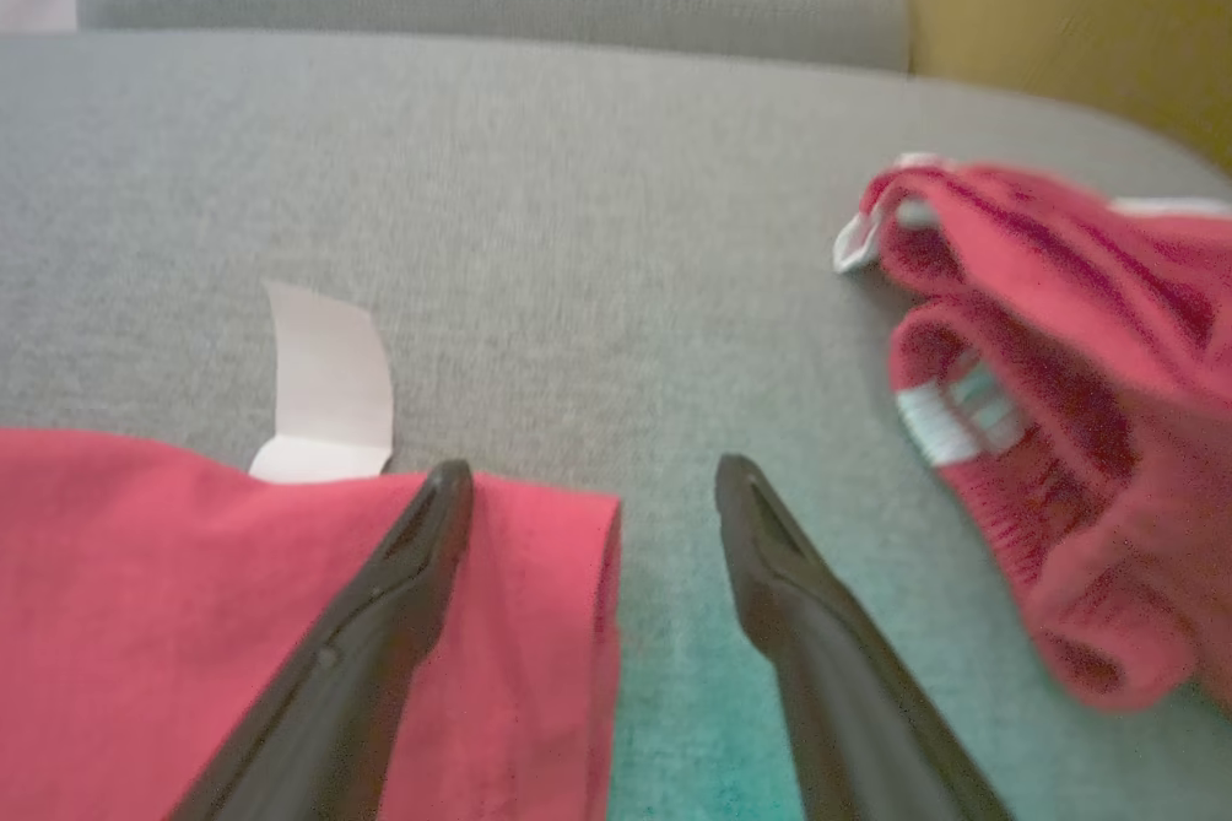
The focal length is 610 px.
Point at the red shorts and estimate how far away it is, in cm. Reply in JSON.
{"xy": [1149, 427], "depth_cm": 8.7}
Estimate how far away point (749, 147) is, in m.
0.203
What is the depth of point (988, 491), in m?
0.132
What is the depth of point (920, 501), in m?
0.136
